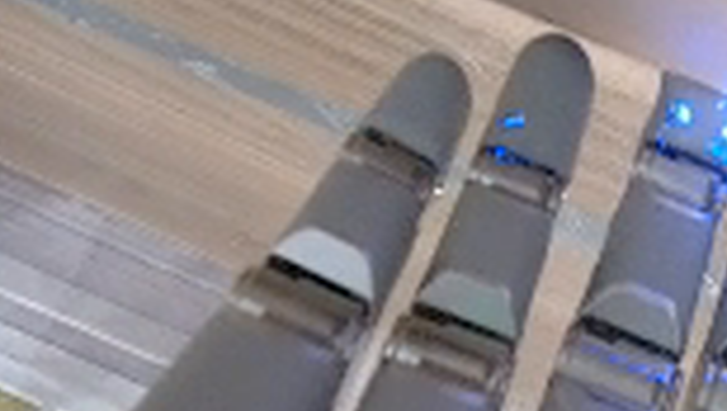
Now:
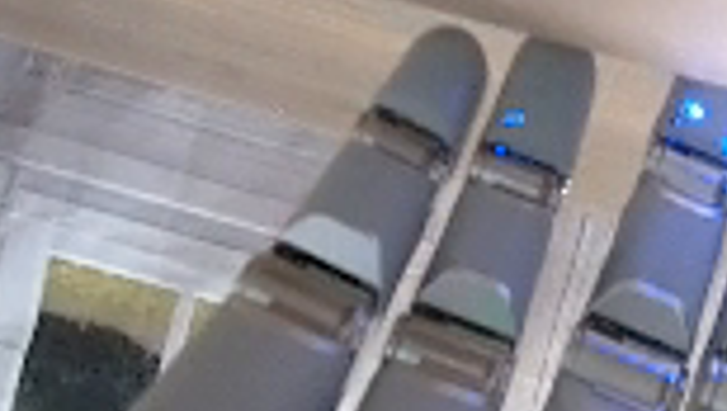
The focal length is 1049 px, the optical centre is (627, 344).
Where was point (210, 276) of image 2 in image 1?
[81, 387]
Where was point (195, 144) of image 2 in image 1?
[89, 256]
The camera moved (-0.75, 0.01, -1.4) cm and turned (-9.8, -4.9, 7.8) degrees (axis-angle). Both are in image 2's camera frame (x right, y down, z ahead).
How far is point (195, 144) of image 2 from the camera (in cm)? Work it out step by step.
In image 1: (89, 256)
Lens distortion: small, but non-square pixels can throw off triangulation
Estimated depth ~ 56.9 cm
